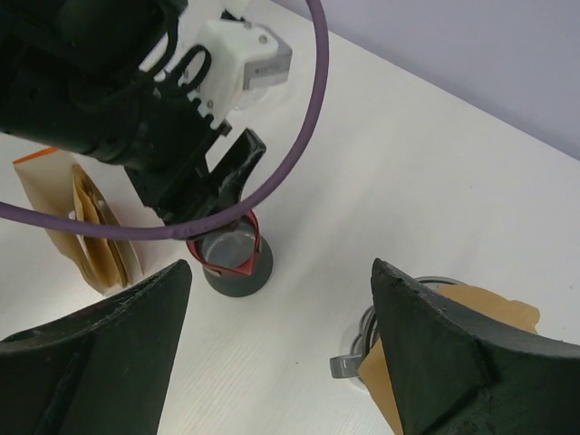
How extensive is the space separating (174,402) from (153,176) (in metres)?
0.28

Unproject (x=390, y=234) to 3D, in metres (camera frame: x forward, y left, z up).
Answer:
(0.480, -0.135, -0.019)

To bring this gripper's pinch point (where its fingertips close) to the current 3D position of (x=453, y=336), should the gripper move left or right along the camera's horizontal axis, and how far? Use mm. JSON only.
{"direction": "right", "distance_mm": 40}

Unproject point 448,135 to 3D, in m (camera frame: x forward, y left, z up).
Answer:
(0.537, -0.241, 0.129)

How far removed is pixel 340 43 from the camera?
600mm

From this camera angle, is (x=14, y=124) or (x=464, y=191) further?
(x=464, y=191)

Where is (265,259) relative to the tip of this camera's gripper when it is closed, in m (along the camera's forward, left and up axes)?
(0.309, 0.027, -0.030)

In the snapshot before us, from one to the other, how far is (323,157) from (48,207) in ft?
1.17

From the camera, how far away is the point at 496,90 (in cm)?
52.6

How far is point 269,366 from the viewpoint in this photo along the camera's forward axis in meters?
0.42

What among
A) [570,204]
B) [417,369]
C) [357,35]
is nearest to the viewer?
[417,369]

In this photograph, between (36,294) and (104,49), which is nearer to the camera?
(104,49)

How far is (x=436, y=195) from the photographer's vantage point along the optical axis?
0.50 m

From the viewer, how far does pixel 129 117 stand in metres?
0.21

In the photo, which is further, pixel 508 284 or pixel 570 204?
pixel 570 204

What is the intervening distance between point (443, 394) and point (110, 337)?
0.256 feet

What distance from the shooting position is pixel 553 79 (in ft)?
1.53

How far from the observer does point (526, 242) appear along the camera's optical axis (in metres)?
0.48

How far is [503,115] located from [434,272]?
288 mm

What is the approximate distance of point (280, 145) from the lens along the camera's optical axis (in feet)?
1.73

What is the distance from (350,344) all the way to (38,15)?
409mm

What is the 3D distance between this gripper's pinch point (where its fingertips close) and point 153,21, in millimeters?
132

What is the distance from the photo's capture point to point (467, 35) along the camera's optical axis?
1.602ft

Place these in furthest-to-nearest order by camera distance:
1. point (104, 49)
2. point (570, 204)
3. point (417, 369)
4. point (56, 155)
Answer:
point (570, 204) > point (56, 155) > point (104, 49) > point (417, 369)

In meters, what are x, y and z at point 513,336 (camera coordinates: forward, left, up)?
(0.074, -0.047, -0.025)

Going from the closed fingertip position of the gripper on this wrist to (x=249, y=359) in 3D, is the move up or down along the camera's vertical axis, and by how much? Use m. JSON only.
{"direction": "down", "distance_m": 0.146}

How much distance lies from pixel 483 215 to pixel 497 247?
48 millimetres
